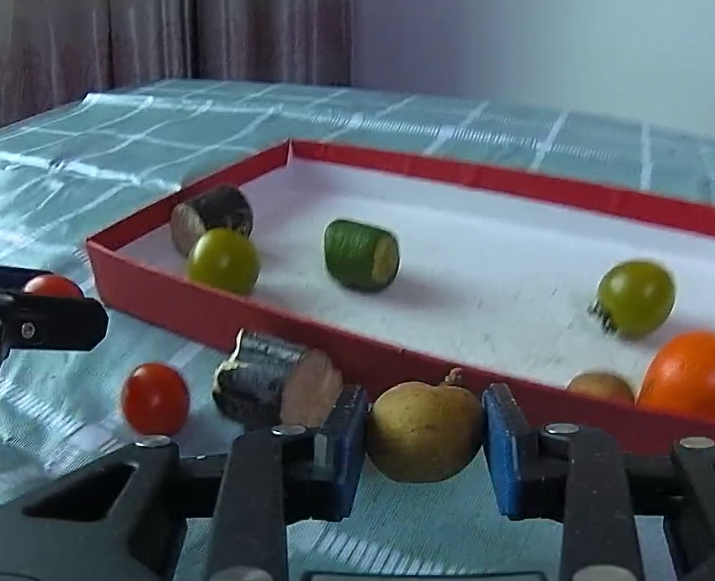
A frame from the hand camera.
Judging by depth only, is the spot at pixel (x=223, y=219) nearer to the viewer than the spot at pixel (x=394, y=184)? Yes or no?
yes
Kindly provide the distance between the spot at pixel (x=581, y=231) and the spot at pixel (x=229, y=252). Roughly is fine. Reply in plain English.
Taking depth into account, the spot at pixel (x=581, y=231) and the spot at pixel (x=229, y=252) are 199mm apart.
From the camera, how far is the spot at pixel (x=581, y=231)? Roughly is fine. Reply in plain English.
In camera coordinates, the spot at pixel (x=581, y=231) has a depth of 343mm.
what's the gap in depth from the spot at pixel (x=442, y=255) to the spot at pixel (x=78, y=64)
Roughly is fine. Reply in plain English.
Relative to the spot at pixel (x=442, y=255), the spot at pixel (x=78, y=64) is further back by 635mm.
